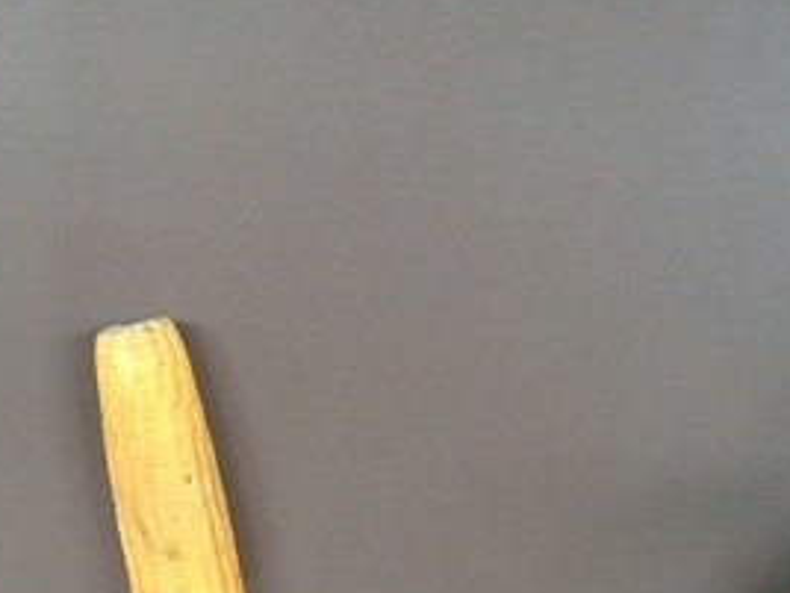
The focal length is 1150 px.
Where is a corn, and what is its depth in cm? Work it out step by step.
Location: (163, 467)
Opposite edges: (112, 499), (219, 478)
Span in the image = sqrt((219 - 112)^2 + (499 - 478)^2) = 109 px
Actual span: about 4.8 cm
Depth = focal length * actual span / span in the image = 1150 * 4.8 / 109 = 50.6 cm
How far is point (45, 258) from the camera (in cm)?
52.6
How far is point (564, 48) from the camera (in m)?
0.495
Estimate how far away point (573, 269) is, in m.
0.515
